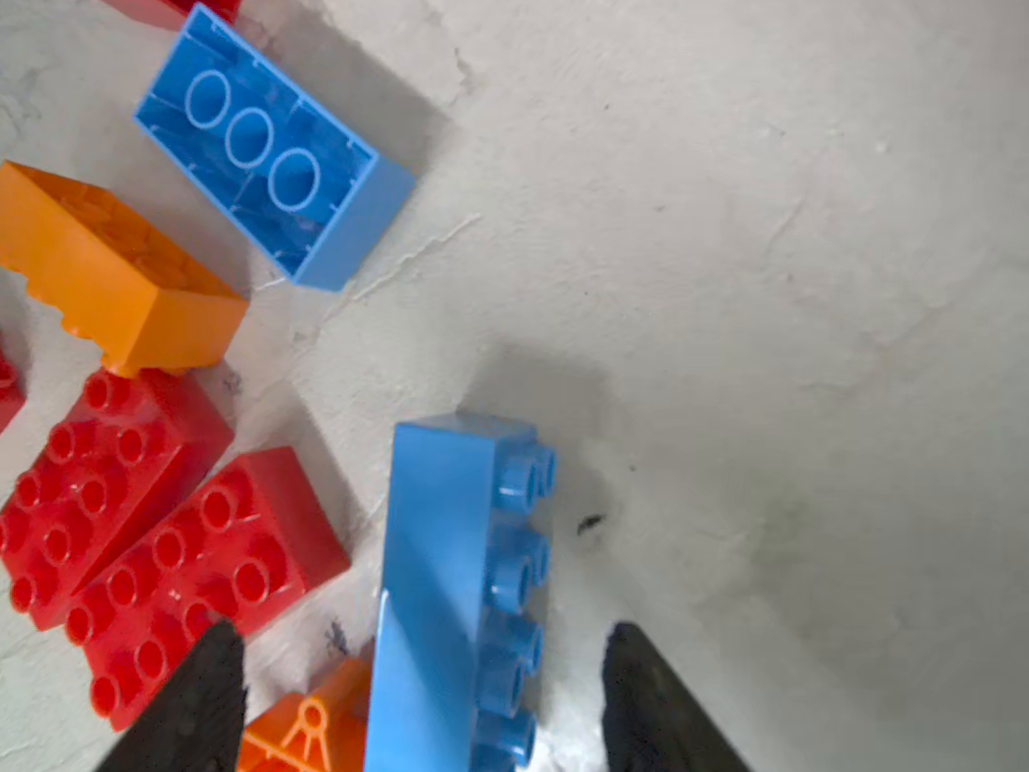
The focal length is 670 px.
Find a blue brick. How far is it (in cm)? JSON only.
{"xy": [450, 634], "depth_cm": 12.0}
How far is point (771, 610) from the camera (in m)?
0.12
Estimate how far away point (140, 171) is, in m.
0.20
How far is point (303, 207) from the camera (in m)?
0.15
